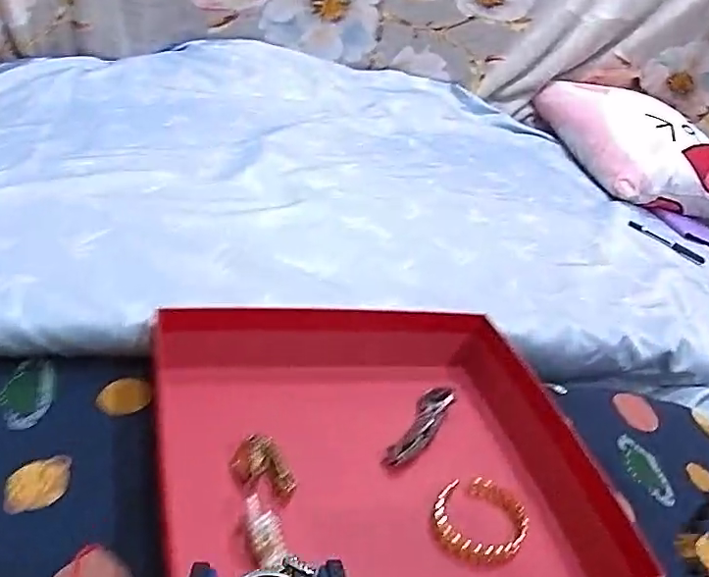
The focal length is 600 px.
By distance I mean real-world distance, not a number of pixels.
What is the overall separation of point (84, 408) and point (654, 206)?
1.01 meters

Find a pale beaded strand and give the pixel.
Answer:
(263,536)

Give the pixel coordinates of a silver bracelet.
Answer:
(420, 428)

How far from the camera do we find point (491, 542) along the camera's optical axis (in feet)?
1.05

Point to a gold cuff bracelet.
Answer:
(479, 521)

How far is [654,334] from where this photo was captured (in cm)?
54.6

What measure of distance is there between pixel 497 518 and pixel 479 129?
2.945 ft

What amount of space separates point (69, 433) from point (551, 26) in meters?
1.17

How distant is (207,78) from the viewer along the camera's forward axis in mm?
979

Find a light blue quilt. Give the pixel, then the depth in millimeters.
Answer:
(266,197), 589 millimeters

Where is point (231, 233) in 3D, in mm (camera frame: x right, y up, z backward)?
(-103, 49, -508)

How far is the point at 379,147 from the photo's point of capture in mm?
851

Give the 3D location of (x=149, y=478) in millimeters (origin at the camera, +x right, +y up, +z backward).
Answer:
(-113, -103, -308)

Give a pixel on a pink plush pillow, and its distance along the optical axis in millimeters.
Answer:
(648, 148), 986 millimeters

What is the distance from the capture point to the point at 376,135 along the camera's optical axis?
902 mm

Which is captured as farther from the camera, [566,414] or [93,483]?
[566,414]

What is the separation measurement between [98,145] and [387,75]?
0.67m

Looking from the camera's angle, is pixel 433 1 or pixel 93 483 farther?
pixel 433 1

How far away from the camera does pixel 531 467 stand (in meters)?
0.38

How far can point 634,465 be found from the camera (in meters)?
0.41

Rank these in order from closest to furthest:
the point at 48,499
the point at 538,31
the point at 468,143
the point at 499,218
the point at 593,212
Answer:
1. the point at 48,499
2. the point at 499,218
3. the point at 593,212
4. the point at 468,143
5. the point at 538,31

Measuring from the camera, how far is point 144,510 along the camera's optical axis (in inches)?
11.30

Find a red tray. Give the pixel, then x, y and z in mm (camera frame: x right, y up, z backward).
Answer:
(550,413), at (127, -75, -367)
